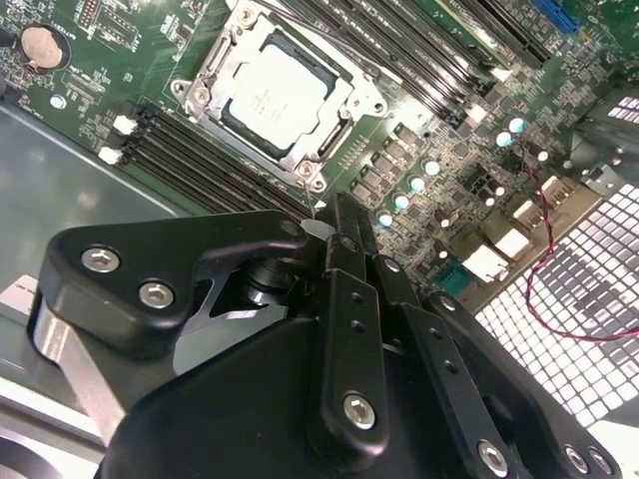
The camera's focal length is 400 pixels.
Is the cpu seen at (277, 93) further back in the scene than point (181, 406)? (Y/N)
Y
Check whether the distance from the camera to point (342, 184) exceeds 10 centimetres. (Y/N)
Y
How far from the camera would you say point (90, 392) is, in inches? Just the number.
2.6
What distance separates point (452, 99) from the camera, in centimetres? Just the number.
21.3
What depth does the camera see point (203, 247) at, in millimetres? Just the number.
87
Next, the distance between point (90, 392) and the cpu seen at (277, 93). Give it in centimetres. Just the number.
17.8
